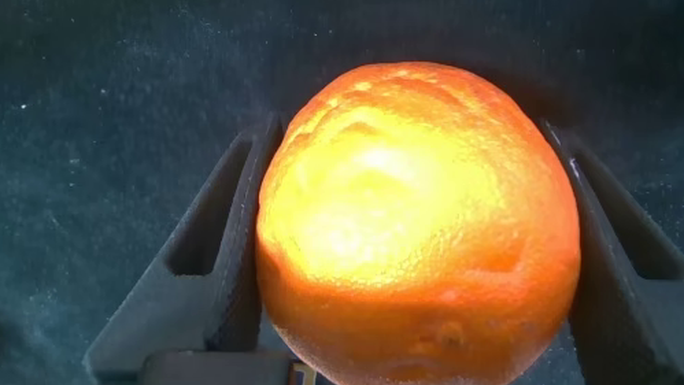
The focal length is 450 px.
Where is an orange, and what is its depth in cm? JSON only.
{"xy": [420, 224], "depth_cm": 7.4}
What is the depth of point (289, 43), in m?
0.113
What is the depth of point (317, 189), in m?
0.081
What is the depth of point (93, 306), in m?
0.146
